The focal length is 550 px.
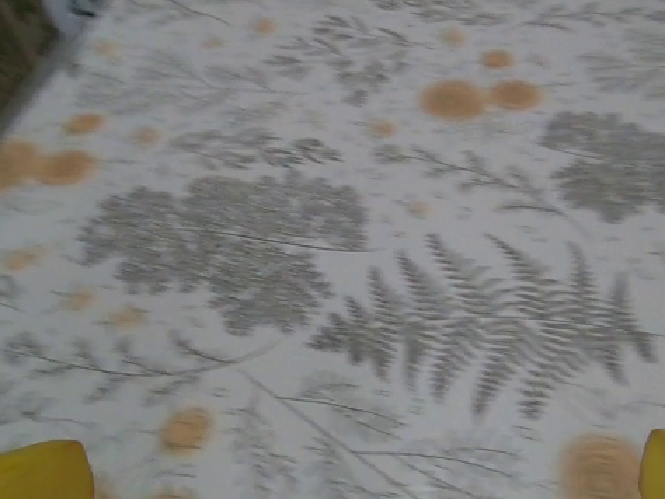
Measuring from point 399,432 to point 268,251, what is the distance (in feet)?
0.374

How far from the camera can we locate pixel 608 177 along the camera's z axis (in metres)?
0.305

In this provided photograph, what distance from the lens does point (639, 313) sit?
0.253 m

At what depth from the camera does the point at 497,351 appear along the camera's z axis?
246 millimetres

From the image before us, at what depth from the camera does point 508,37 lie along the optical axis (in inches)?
15.26

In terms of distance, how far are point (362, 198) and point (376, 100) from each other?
0.084 metres

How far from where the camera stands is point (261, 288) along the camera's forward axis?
273 millimetres

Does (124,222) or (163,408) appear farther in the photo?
(124,222)

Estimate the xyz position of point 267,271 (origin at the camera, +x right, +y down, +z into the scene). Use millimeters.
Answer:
(-33, 11, 279)

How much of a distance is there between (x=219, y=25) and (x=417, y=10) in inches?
5.86

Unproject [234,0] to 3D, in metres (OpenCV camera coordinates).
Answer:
(-0.076, -0.195, 0.433)

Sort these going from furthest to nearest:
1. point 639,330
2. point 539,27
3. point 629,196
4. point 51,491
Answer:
point 539,27 → point 629,196 → point 639,330 → point 51,491

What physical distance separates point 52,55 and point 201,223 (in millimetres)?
290

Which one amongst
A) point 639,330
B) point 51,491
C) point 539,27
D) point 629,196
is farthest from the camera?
point 539,27

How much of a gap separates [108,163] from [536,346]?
0.262 metres

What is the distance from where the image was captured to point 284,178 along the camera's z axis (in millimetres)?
317

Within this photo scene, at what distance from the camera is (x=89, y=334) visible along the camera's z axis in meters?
0.264

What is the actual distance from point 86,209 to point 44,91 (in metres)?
0.122

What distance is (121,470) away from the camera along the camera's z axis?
0.224m

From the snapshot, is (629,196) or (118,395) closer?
(118,395)

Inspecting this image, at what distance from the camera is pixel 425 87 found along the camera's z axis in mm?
359

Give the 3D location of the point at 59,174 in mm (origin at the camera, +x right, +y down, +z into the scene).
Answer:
(-162, -44, 329)

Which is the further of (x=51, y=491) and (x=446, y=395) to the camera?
(x=446, y=395)
